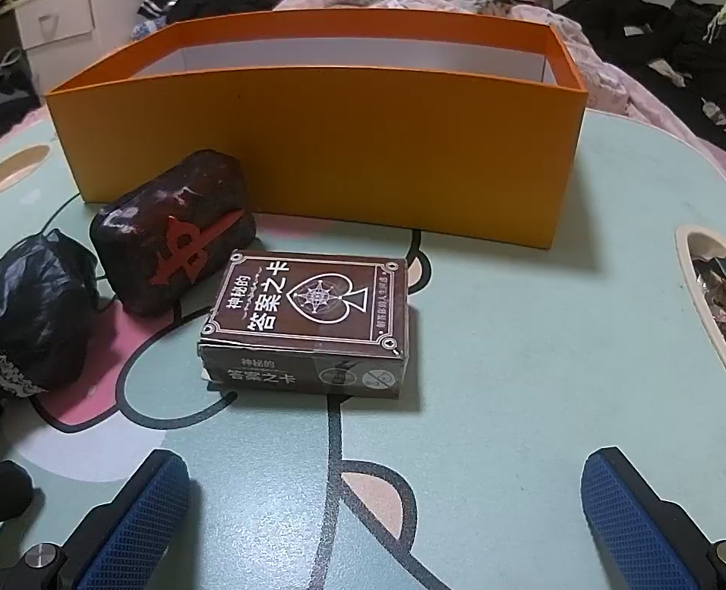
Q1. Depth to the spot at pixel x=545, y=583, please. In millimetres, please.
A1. 97 millimetres

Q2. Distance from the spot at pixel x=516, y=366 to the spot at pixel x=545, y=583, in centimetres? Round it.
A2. 7 centimetres

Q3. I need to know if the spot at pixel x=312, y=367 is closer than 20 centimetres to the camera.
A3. yep

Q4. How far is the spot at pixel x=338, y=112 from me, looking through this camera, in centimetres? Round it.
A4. 17 centimetres

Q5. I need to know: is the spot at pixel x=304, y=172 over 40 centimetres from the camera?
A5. nope

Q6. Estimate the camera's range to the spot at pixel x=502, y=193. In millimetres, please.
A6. 176 millimetres

